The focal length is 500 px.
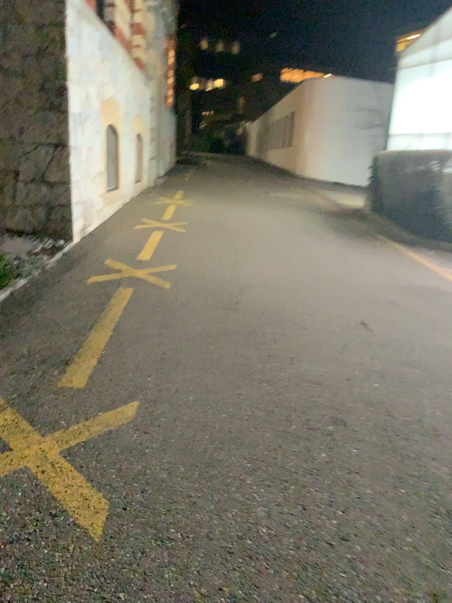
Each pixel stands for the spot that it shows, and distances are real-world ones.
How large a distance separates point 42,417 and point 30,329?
125 centimetres

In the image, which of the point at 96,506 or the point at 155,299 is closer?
the point at 96,506

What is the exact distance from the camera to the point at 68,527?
1.86 meters

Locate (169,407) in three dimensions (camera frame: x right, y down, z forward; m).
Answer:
(-0.31, 0.62, 2.75)

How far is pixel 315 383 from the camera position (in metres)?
3.18

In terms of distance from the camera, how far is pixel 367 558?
1826mm

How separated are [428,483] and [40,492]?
1.70 meters

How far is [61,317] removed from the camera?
12.8 feet

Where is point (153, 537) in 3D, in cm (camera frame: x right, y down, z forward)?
(-27, 90, 184)

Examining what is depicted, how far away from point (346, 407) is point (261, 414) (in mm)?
529

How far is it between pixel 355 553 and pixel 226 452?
75cm

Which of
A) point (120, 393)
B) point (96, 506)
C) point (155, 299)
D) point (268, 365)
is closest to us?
point (96, 506)

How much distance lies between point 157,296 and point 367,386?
211 centimetres

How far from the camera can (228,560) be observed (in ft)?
5.81

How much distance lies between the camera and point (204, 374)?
10.4 feet

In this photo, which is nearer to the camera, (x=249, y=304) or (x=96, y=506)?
(x=96, y=506)

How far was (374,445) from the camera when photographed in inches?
101

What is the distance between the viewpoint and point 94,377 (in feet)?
9.90

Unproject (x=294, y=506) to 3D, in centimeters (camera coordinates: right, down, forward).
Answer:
(29, 87, 206)

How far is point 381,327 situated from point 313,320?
594 millimetres

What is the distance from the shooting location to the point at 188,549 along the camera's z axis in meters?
1.81

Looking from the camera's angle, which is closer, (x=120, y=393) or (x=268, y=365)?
(x=120, y=393)

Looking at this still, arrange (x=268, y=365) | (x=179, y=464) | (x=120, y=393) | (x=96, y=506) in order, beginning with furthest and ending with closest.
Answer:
(x=268, y=365)
(x=120, y=393)
(x=179, y=464)
(x=96, y=506)
